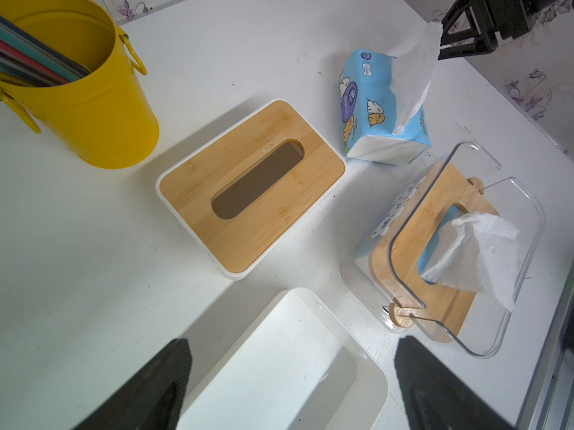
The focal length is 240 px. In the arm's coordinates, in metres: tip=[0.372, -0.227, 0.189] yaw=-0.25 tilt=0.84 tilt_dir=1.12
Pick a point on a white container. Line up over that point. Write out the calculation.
White container: pixel (295, 377)
Spot straight below the gripper: (259, 321)
Offset right in the picture ≈ 0.041 m
Offset up in the picture ≈ -0.051 m
Picture right, in the arm's axes = (cos(yaw), sin(yaw)) = (cos(-0.25), sin(-0.25)) = (0.969, -0.247)
Picture up, in the arm's axes = (-sin(yaw), cos(yaw)) = (0.247, 0.969)
Move = offset right · picture right + offset up · picture up = 0.041 · (0.969, -0.247) + (-0.051) · (0.247, 0.969) = (0.027, -0.060) m
Target = tip + move = (0.372, -0.227) + (0.027, -0.060) = (0.399, -0.287) m
Length of the move = √(0.027² + (-0.060)²) = 0.066 m
Already lined up (within 0.02 m)? 0.066 ≥ 0.02, so no
